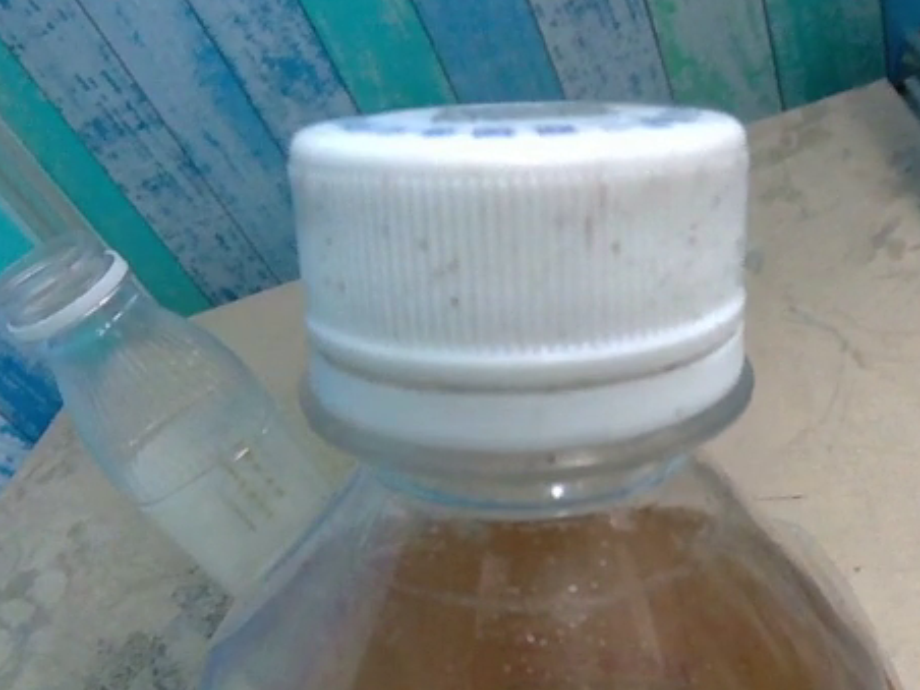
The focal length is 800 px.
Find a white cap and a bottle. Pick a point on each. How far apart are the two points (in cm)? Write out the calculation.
White cap: pixel (524, 269), depth ≈ 4.1 cm
Bottle: pixel (169, 412), depth ≈ 26.6 cm
Gap in the image plane ≈ 12.6 cm
Depth gap = 26.6 − 4.1 = 22.5 cm
Straight-line distance = √(gap in the image plane² + depth gap²) = √(12.6² + 22.5²) = 25.8 cm
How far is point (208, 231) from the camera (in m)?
0.740
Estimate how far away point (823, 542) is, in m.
0.309
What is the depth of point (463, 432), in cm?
4.5
